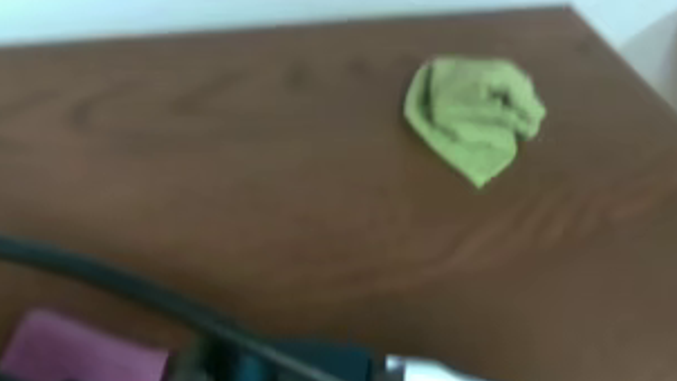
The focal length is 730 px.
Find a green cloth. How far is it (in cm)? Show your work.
Location: (471, 104)
Edges: (427, 64), (516, 145)
Size in pixels = sqrt((516 - 427)^2 + (145 - 64)^2) = 120 px
Real size ≈ 13.1 cm
Distance from the camera = focal length * real size / size in pixels = 730 * 13.1 / 120 = 79.7 cm
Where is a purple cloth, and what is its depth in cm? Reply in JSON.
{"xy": [59, 352], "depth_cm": 48.8}
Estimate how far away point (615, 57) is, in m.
1.043
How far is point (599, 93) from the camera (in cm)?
96.1
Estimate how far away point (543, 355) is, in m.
0.640
